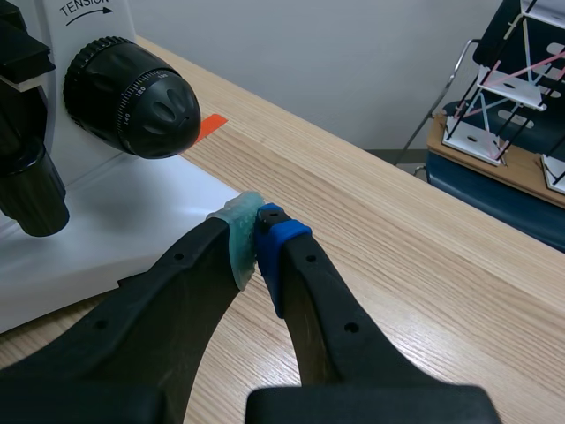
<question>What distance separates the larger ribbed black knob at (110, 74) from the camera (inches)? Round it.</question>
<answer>7 in.</answer>
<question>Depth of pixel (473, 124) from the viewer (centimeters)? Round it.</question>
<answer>98 cm.</answer>
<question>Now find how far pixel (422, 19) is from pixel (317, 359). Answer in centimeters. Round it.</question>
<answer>117 cm.</answer>
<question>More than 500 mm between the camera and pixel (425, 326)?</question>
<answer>No.</answer>
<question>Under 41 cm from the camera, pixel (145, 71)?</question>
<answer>Yes.</answer>
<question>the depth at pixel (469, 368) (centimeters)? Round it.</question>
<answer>25 cm.</answer>
